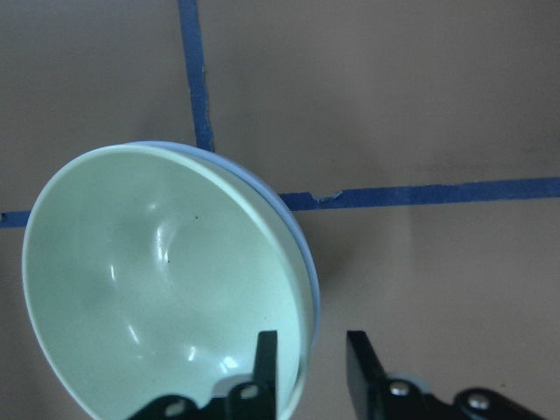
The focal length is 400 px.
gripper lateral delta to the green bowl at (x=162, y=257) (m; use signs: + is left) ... 0.078
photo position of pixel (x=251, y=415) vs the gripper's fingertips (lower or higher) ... lower
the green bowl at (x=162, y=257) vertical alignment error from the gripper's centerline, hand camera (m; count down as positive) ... -0.027
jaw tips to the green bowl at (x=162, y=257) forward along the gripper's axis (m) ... 0.066
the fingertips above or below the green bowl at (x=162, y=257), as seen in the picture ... below
